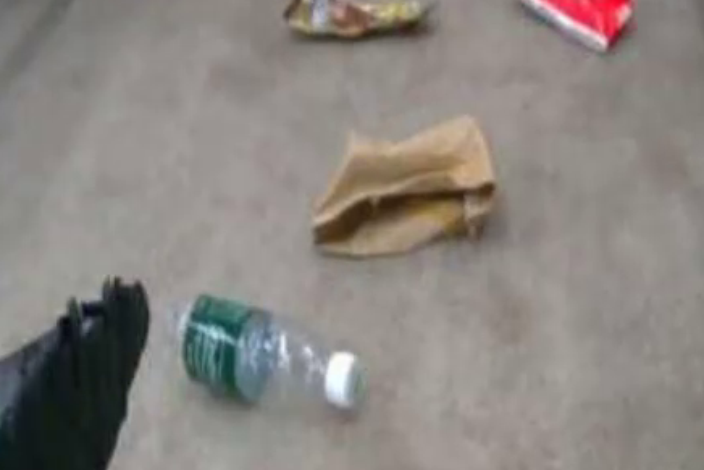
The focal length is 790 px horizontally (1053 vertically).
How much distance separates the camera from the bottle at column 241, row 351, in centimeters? 63.6 centimeters
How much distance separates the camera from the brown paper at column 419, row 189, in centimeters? 73.6 centimeters
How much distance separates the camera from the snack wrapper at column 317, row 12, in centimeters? 106.7 centimeters
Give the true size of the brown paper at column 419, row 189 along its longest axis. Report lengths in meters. 0.174 meters
